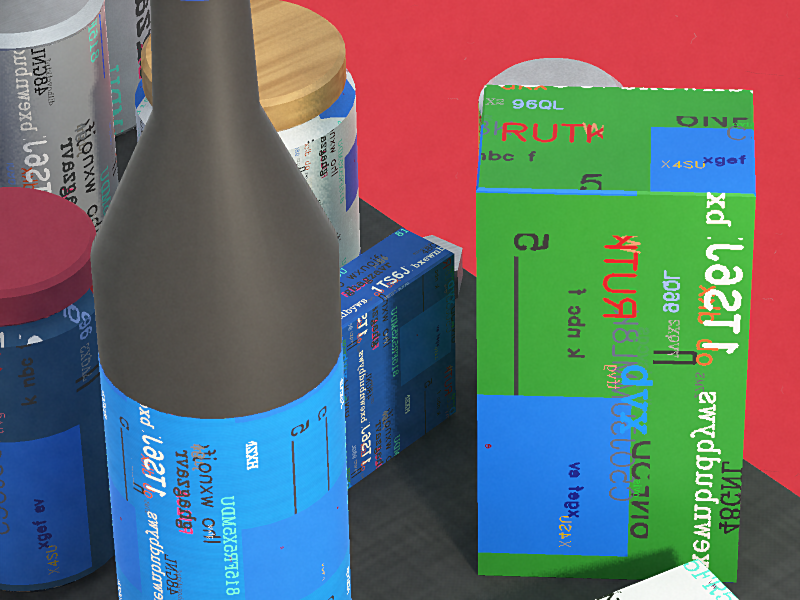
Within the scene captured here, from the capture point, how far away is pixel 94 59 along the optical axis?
1.344 m

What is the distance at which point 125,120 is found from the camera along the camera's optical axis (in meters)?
1.477

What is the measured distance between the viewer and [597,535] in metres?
1.242

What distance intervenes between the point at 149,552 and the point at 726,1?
2.161 meters

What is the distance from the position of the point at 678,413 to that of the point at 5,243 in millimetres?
232

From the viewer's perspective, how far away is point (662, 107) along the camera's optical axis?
1196 mm

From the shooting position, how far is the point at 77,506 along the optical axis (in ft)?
4.043

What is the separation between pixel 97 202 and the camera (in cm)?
137.7

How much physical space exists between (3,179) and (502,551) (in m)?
0.251

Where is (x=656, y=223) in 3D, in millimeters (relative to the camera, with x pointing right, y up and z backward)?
(83, 25, -1163)

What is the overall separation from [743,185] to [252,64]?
7.45 inches

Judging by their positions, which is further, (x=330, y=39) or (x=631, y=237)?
(x=330, y=39)

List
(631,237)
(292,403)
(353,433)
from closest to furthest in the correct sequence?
(292,403) → (631,237) → (353,433)

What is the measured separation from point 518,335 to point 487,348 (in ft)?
0.039

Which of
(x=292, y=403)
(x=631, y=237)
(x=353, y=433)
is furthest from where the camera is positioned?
(x=353, y=433)

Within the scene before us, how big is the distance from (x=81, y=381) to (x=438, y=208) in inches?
70.05

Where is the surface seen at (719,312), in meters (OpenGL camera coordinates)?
(0.105, -0.004, -1.182)

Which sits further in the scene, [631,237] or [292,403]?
[631,237]

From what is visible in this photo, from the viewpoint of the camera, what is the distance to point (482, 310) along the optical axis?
118.8cm

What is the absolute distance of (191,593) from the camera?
1132 millimetres

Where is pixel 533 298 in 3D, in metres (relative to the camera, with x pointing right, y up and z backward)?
(0.044, 0.000, -1.183)

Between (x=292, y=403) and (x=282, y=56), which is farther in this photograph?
(x=282, y=56)

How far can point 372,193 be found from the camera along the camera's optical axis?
299.6 cm
